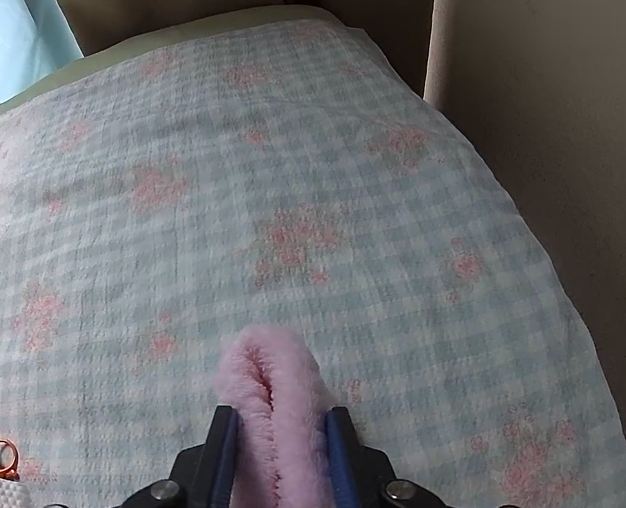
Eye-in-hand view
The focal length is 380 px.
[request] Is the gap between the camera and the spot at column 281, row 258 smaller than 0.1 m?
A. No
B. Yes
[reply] A
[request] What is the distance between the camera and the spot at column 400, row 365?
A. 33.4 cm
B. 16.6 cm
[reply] B
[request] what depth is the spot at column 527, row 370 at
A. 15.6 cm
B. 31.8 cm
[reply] A
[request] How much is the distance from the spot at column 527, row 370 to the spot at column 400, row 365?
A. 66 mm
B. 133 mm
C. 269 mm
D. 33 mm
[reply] A
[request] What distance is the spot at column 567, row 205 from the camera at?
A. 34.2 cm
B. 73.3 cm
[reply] A
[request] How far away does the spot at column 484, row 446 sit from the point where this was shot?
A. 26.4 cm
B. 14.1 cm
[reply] B
